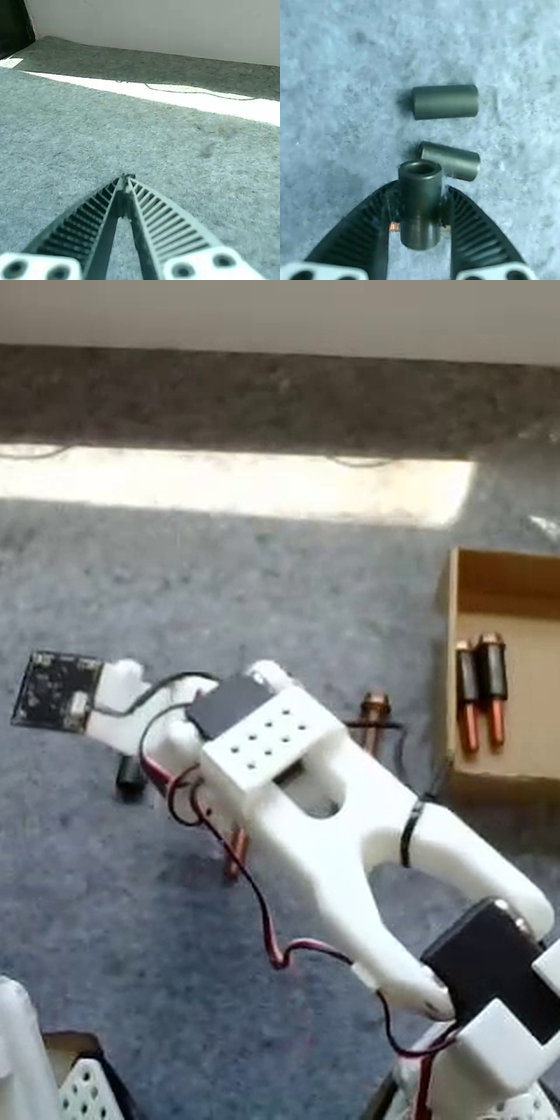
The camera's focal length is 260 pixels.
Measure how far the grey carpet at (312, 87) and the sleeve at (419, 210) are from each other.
around 3.4in

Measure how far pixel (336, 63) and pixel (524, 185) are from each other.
around 5.3in

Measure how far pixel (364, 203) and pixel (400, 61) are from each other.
around 3.1in

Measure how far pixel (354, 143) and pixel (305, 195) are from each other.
around 1.6in

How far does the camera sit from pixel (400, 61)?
around 5.6in

